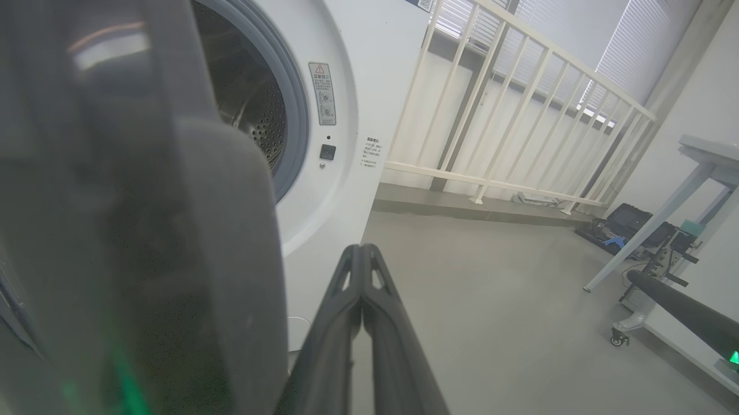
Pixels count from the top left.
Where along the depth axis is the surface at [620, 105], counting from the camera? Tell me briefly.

Close to 1.65 m.

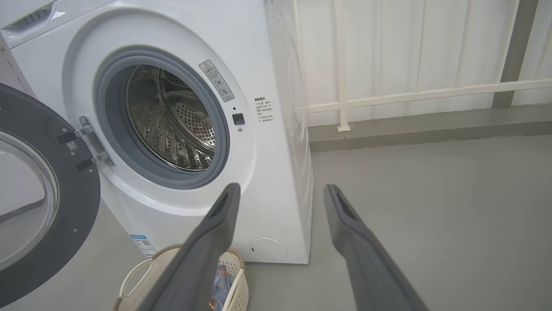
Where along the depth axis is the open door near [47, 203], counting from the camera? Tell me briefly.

Close to 0.43 m.

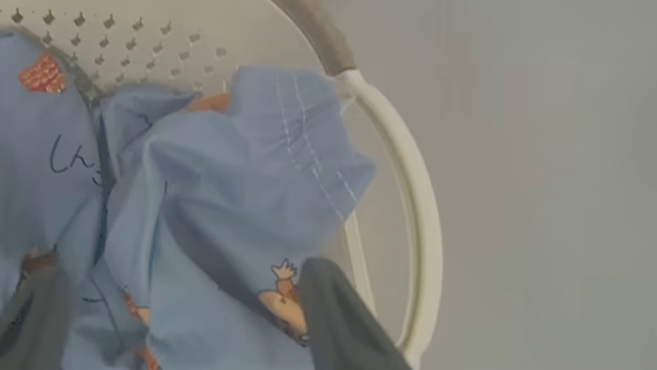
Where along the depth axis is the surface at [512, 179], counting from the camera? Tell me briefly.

Close to 0.44 m.

